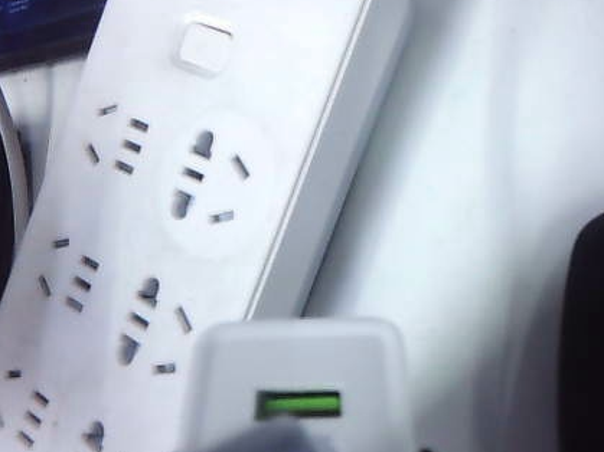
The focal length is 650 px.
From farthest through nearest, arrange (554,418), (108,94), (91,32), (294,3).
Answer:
1. (91,32)
2. (108,94)
3. (294,3)
4. (554,418)

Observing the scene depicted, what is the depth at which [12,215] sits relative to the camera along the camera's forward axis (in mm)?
272

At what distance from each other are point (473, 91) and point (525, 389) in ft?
0.254

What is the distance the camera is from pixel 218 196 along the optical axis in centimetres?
17.5

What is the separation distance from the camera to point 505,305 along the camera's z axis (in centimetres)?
15.7

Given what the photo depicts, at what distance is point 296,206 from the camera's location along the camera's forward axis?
161 mm

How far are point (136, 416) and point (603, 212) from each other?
0.425 feet

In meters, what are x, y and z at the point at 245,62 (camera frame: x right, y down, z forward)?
(-0.015, -0.043, 0.174)

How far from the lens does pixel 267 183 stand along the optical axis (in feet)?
0.545

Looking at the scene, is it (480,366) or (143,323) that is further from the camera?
(143,323)

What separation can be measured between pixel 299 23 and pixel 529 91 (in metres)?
0.061

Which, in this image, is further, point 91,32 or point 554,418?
point 91,32

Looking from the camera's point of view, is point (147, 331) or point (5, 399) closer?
point (147, 331)

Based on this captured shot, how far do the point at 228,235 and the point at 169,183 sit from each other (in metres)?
0.026

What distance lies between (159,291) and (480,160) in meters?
0.093

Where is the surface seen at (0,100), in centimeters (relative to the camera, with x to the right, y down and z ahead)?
(-11.8, -5.0, 27.0)

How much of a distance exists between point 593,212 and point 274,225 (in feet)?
0.252

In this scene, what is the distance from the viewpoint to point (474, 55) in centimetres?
17.2

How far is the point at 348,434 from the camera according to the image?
0.307ft

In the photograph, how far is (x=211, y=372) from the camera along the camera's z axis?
0.101 meters

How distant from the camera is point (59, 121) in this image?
0.272 m

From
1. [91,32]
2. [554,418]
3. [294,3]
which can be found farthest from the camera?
[91,32]

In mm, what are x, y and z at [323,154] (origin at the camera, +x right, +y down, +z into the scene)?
(5, -18, 160)
